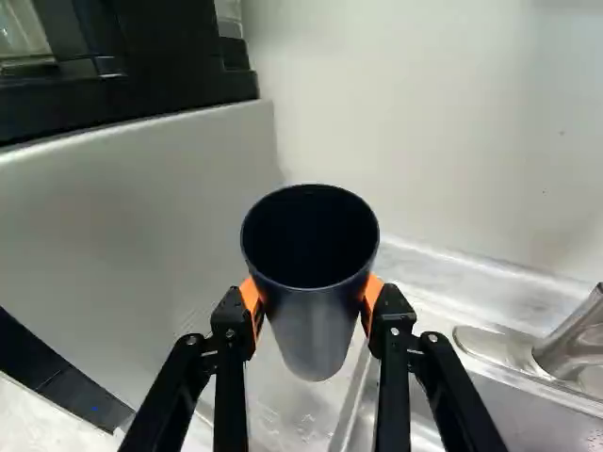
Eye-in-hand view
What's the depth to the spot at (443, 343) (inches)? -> Maybe 4.5 inches.
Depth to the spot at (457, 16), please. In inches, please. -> 10.1 inches from the camera.
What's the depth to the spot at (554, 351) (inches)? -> Roughly 11.8 inches.
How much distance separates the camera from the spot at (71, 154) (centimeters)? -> It's about 15.6 centimeters away.
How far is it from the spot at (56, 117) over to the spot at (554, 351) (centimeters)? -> My estimate is 59.4 centimeters.
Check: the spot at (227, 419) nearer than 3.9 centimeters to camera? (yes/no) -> No
